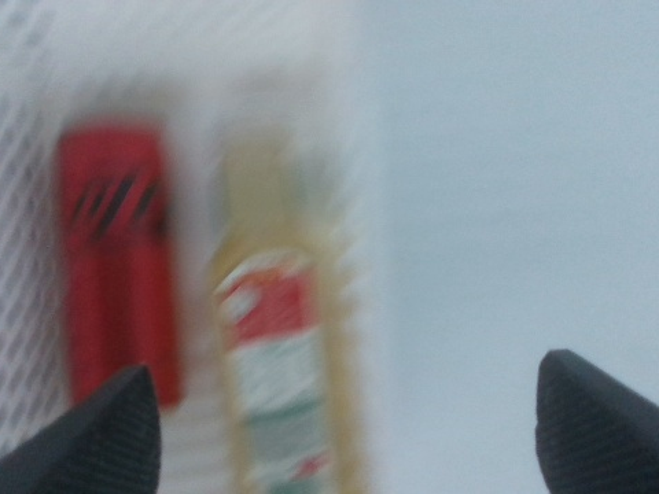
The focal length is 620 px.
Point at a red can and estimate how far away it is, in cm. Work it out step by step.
Pixel: (116, 261)
Endpoints: (64, 270), (172, 262)
Apparent span = √((172 - 64)² + (270 - 262)²) = 108 px
Real span ≈ 4.7 cm
Distance = focal length · real span / apparent span = 620 · 4.7 / 108 = 27.0 cm
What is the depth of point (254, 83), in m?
0.322
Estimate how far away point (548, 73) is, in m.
0.359
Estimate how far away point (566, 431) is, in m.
0.107
